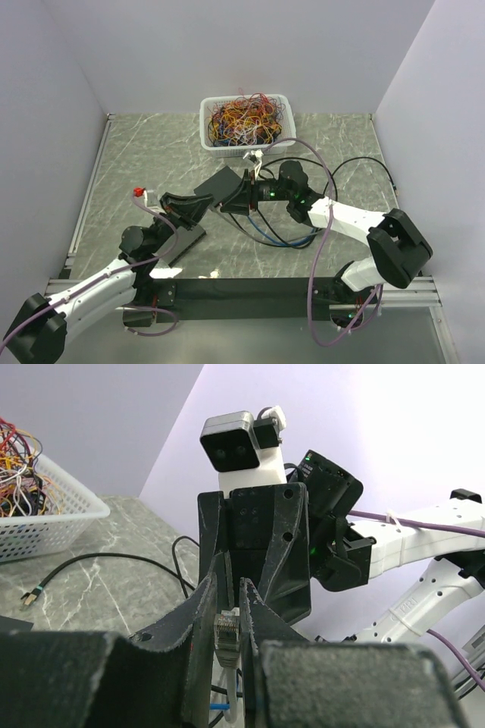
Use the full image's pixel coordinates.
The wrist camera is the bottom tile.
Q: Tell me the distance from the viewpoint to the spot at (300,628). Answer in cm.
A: 83.7 cm
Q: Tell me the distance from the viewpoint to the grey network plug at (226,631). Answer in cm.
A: 13.0 cm
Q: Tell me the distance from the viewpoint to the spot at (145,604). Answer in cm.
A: 53.1 cm
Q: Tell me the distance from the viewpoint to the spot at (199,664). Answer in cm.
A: 8.1 cm
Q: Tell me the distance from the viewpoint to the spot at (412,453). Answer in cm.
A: 67.9 cm
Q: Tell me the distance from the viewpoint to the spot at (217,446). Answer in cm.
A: 23.7 cm
